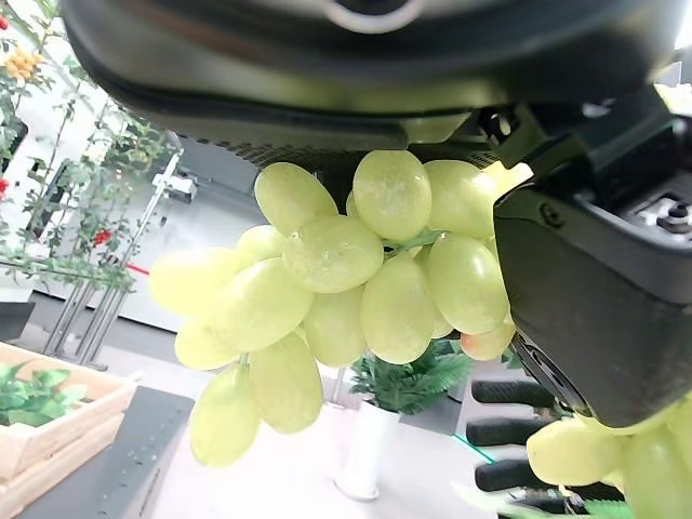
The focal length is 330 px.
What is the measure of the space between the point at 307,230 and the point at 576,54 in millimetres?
62

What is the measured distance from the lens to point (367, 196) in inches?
3.21

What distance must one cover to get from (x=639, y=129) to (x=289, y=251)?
72 mm

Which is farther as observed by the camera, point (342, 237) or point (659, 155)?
point (342, 237)

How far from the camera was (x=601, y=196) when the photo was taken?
2.09 inches

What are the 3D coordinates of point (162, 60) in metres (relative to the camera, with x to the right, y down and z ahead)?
(-0.029, -0.031, 0.049)

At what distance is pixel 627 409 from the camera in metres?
0.069

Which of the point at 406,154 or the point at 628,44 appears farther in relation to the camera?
the point at 406,154

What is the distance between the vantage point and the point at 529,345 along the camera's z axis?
0.286ft

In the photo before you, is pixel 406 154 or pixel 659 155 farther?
pixel 406 154

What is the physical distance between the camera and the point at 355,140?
0.200ft

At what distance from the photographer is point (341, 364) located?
97mm

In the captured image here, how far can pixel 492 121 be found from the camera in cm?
6.3

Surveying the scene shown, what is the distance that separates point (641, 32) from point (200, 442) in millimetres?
125

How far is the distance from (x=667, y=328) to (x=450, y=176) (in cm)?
5.4

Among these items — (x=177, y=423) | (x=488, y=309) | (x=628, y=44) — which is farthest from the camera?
(x=177, y=423)

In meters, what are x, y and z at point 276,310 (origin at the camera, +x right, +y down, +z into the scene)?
(-0.023, 0.011, 0.086)

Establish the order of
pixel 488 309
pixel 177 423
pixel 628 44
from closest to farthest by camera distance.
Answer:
1. pixel 628 44
2. pixel 488 309
3. pixel 177 423

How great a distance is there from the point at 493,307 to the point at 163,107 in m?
0.078

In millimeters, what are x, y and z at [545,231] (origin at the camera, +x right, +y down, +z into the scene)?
(34, -7, 62)

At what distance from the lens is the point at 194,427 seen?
9.7 cm

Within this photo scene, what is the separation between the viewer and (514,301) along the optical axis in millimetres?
81

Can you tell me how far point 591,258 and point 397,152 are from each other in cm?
4.7
